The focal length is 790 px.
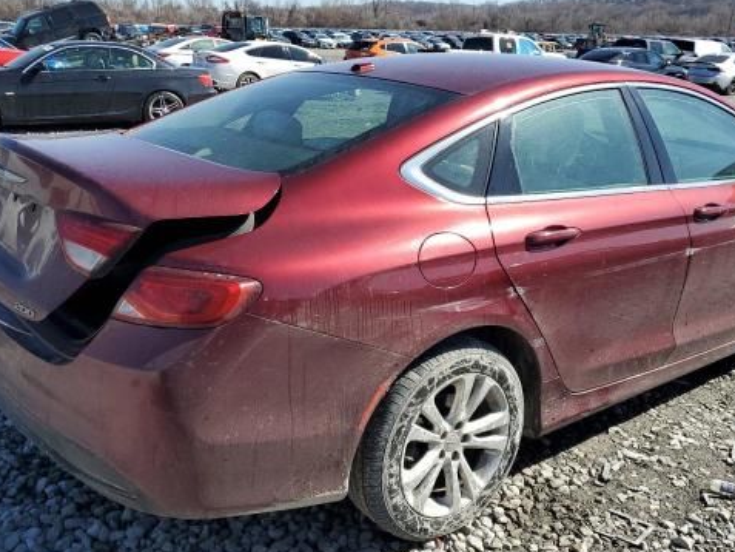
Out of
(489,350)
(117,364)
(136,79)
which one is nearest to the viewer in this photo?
(117,364)

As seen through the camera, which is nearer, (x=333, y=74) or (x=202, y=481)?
(x=202, y=481)

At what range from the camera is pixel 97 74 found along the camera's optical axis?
12218 mm

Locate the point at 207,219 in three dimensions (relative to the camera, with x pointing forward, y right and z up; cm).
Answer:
(229, -46, 16)

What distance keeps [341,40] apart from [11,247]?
2630 inches

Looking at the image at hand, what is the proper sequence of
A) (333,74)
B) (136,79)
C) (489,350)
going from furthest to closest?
(136,79) > (333,74) > (489,350)

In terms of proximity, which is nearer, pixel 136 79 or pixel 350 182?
pixel 350 182

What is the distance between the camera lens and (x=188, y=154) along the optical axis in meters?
2.81

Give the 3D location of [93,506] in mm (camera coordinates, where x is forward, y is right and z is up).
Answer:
(2956, -1010, -850)

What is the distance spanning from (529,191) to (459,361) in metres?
0.69

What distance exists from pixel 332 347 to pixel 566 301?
102 cm

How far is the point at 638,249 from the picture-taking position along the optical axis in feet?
10.2

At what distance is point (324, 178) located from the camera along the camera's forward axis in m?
2.49

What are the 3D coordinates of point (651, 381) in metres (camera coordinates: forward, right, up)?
(3.38, 1.24, -0.46)

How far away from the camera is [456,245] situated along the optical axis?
2.56 metres

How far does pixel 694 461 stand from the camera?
3393mm

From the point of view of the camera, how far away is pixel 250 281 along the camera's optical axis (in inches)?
86.4

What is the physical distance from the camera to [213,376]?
7.12 feet

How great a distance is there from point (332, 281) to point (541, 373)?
102 centimetres

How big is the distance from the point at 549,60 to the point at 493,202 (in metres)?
1.08

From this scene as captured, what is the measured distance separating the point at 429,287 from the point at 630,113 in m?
1.45

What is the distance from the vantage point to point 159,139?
3.05 meters
